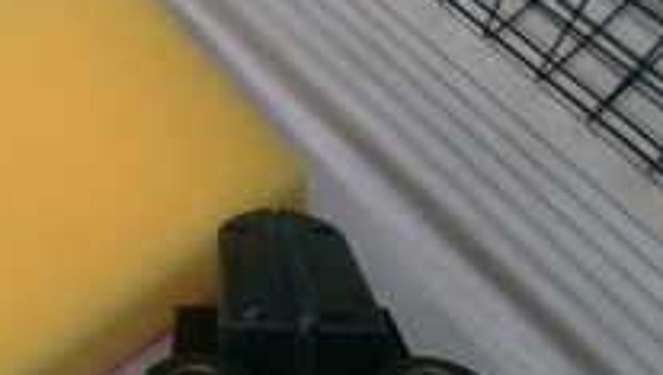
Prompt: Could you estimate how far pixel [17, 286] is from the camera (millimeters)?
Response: Depth: 102 mm.

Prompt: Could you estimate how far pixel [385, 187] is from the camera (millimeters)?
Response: Depth: 138 mm.

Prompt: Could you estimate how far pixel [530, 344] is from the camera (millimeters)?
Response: Depth: 129 mm.

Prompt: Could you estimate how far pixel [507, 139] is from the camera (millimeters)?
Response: Depth: 143 mm.

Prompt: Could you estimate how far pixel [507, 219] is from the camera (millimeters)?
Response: Depth: 137 mm.

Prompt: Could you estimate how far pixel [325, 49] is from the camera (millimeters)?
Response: Depth: 149 mm.

